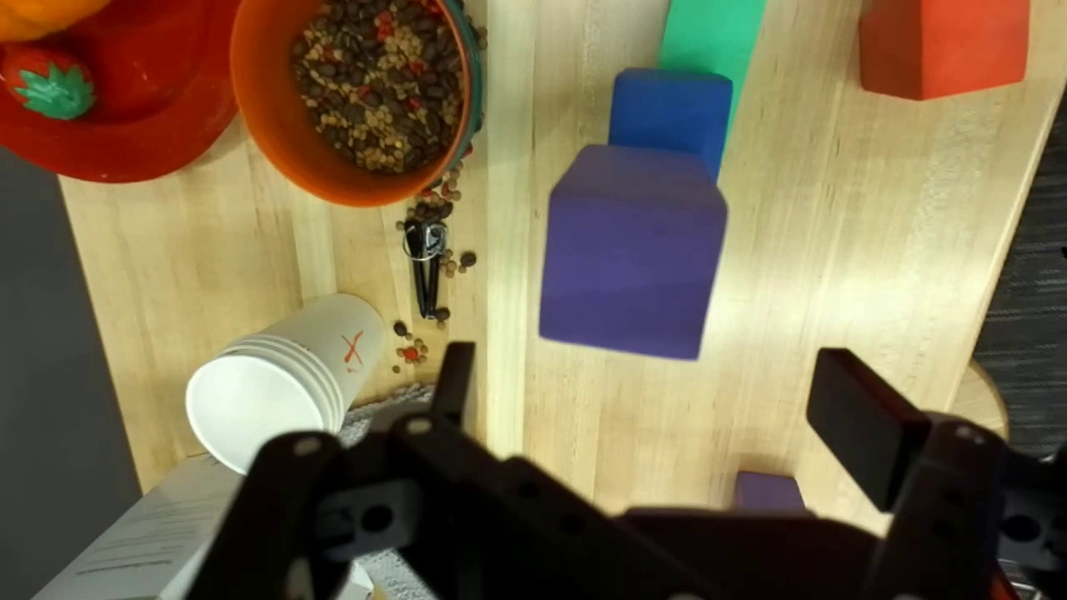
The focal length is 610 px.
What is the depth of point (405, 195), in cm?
30.2
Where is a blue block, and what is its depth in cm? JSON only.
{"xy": [668, 105], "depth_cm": 19.0}
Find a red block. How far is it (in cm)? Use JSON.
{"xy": [943, 47], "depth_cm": 23.5}
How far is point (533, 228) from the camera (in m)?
0.373
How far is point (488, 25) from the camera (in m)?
0.333
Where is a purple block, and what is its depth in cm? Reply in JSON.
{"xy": [764, 492], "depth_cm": 39.4}
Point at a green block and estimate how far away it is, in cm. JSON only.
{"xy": [713, 26], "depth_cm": 24.5}
